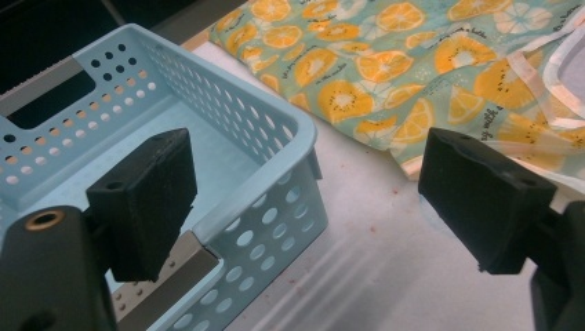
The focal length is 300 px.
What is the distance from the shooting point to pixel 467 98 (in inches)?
6.83

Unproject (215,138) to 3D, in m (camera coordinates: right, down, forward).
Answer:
(-0.070, -0.025, 0.271)

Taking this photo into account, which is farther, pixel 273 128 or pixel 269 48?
pixel 269 48

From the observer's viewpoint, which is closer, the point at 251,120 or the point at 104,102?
the point at 251,120

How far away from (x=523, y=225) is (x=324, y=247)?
0.119m

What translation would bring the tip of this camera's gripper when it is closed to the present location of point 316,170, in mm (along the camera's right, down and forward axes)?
(6, 7, 35)

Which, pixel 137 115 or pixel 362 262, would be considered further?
pixel 137 115

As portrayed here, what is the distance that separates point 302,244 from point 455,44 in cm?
21.3

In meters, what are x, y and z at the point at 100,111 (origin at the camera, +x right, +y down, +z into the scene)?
(-0.203, -0.058, 0.312)

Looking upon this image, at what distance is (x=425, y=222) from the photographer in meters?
0.169

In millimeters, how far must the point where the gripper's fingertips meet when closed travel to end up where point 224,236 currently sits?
49

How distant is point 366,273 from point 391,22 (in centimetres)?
25.4

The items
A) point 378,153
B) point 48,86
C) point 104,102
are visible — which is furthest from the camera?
point 104,102

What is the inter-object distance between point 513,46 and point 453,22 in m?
0.063

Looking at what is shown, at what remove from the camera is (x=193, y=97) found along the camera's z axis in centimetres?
27.0

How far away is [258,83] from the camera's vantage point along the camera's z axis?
0.313 m

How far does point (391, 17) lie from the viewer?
307 mm

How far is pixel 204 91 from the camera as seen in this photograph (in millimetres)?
226

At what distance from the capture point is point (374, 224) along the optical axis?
177 mm

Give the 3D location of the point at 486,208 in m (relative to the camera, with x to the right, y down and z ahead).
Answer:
(0.050, 0.011, 0.077)

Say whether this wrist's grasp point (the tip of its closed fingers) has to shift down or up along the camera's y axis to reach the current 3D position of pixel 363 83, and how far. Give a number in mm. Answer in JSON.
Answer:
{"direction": "up", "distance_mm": 64}

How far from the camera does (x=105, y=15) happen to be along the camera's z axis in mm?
1365

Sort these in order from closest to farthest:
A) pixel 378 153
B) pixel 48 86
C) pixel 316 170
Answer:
pixel 316 170 → pixel 378 153 → pixel 48 86

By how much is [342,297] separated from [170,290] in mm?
92

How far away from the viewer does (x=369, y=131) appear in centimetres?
20.1

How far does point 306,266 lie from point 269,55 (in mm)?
236

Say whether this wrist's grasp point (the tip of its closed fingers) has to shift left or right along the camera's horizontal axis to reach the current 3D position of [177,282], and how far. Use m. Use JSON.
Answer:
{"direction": "left", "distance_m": 0.044}
